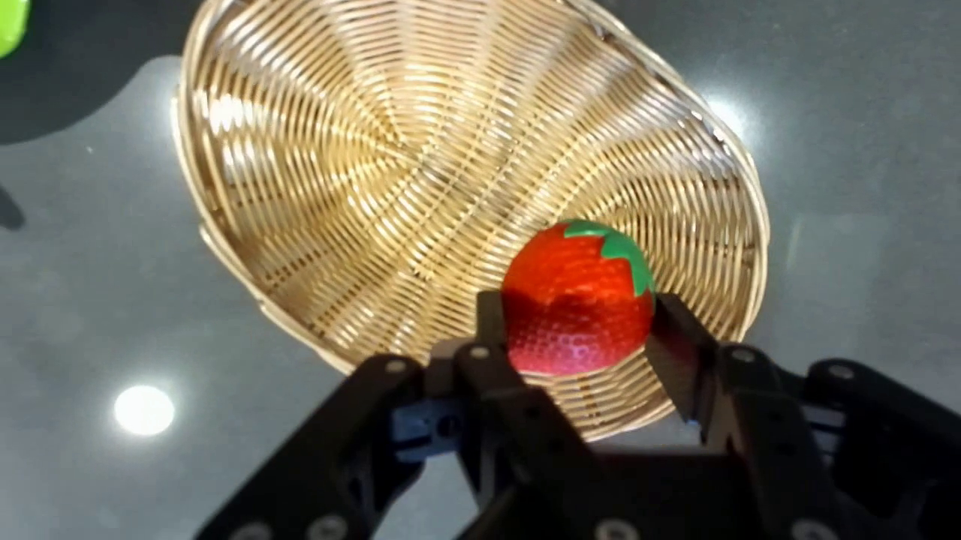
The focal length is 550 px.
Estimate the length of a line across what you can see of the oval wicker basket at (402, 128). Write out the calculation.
Physical span ≈ 20.3 cm
Edges: (190, 186), (759, 186)
Apparent span = 759 - 190 = 569 px
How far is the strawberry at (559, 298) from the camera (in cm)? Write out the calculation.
Physical span ≈ 4.3 cm
Edges: (503, 305), (653, 287)
Apparent span = √((653 - 503)² + (305 - 287)²) = 151 px
Distance = focal length · physical span / apparent span = 550 · 4.3 / 151 = 15.7 cm
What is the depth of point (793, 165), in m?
0.264
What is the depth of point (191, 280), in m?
0.259
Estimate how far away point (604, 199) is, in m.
0.253
